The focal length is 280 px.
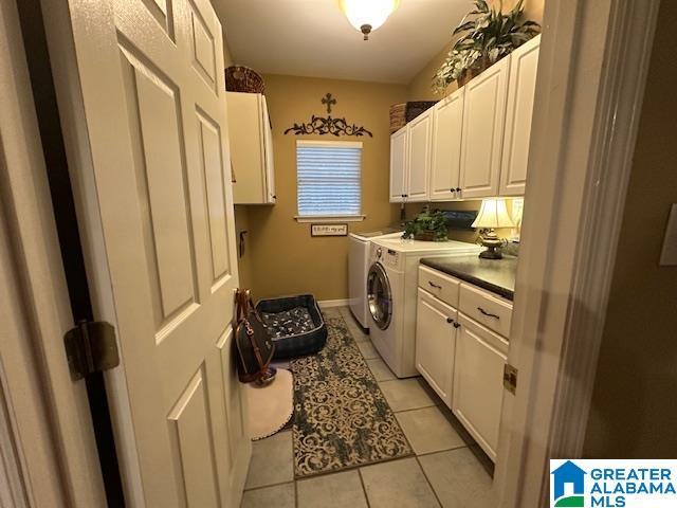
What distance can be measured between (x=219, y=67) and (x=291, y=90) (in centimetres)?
236

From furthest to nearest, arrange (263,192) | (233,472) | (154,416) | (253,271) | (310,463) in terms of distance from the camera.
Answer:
1. (253,271)
2. (263,192)
3. (310,463)
4. (233,472)
5. (154,416)

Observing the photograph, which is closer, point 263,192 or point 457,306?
point 457,306

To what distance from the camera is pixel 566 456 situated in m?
0.56

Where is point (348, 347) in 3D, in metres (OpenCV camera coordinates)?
(0.10, 0.89, 2.64)

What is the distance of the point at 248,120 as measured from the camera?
213 centimetres

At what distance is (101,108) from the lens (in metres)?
0.45

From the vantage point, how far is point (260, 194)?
2.24m

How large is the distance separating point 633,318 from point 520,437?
33cm

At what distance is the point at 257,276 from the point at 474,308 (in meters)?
2.69

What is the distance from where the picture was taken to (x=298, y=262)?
11.7 ft

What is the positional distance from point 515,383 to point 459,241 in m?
2.04

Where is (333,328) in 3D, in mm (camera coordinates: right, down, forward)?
(-53, 825, 3072)

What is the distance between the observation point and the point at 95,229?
1.45 feet

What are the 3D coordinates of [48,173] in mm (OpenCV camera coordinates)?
(-453, -126, 434)

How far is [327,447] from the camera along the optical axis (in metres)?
1.55

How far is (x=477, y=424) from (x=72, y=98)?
187cm

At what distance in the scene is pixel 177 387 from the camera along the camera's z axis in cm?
69

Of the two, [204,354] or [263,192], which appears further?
[263,192]

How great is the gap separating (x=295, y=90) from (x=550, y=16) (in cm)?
321

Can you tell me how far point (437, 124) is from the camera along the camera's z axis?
2.22 m

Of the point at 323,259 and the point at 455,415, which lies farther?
the point at 323,259

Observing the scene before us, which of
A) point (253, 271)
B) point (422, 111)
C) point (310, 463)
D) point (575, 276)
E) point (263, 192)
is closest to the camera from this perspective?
point (575, 276)
